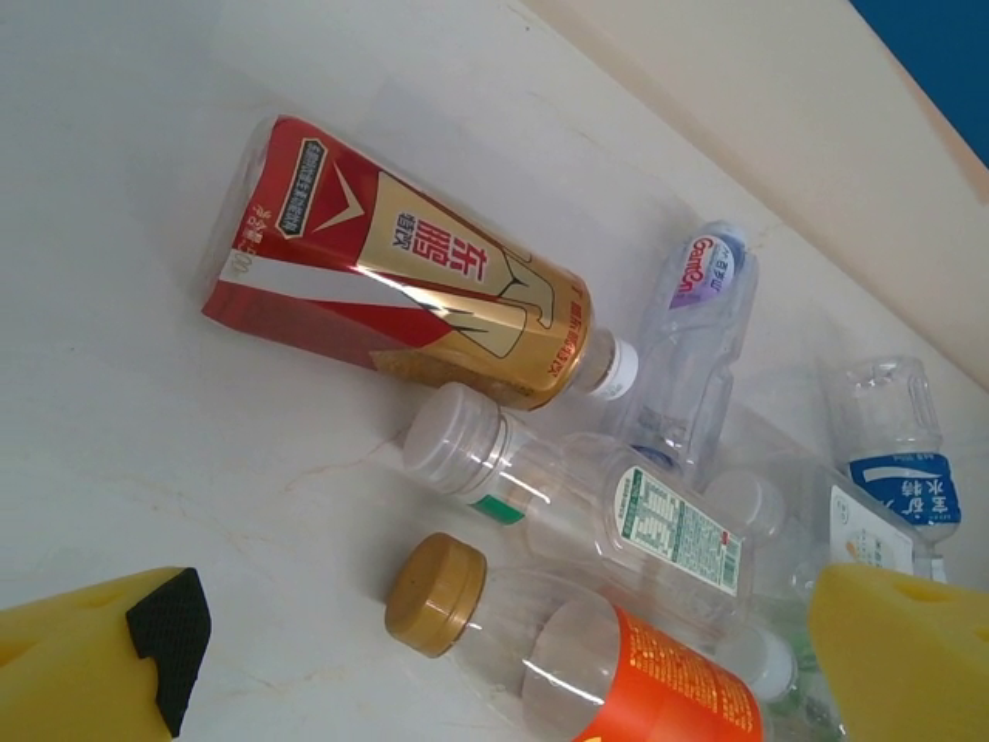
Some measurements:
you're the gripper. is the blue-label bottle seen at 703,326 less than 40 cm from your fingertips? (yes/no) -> Yes.
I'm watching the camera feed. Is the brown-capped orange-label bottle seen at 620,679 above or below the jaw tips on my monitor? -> Below.
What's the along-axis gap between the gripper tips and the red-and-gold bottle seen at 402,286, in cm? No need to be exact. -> Approx. 12 cm.
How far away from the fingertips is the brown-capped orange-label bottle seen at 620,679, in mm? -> Approx. 145 mm.
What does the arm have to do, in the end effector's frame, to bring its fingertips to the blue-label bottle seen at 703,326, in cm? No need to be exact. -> Right by 11 cm, down by 4 cm, forward by 23 cm.
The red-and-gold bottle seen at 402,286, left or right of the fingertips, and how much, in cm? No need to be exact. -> Left by 3 cm.
